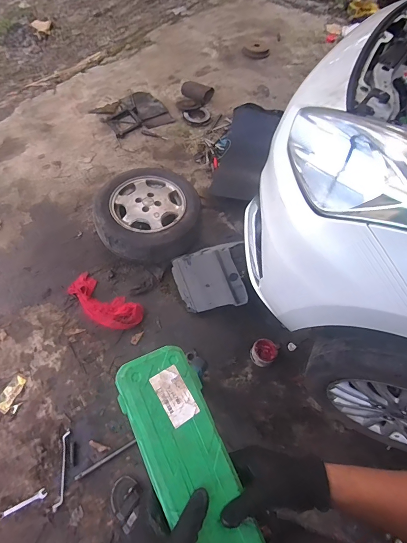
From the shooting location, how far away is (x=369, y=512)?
0.38m

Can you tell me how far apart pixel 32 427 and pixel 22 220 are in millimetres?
1052

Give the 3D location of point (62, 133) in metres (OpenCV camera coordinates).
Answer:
(-0.909, -0.894, 2.083)

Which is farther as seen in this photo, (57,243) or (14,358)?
(57,243)

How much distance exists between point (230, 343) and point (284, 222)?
81.7 cm

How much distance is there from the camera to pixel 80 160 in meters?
1.97

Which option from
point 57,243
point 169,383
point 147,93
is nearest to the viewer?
point 169,383

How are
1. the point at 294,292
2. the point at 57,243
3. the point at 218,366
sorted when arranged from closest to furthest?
the point at 294,292 → the point at 218,366 → the point at 57,243

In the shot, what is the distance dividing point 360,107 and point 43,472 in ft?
4.95

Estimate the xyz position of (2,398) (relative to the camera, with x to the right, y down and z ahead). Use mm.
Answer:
(-791, 500, 1269)

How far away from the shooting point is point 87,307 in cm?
146.7

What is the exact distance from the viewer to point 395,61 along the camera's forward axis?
0.94 meters

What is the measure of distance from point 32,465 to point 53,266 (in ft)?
2.81

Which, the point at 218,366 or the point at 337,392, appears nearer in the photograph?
the point at 337,392

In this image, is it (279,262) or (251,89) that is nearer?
(279,262)

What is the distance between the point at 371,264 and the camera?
66.0 centimetres

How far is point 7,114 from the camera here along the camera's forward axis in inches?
84.50

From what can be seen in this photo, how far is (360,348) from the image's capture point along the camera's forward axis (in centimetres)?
88.4

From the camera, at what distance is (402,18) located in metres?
1.03

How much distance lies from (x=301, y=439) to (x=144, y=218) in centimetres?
118.7

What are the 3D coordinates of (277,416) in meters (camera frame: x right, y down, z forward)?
(0.305, 0.594, 1.321)

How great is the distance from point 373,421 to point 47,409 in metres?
1.21

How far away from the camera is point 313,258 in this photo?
29.62 inches
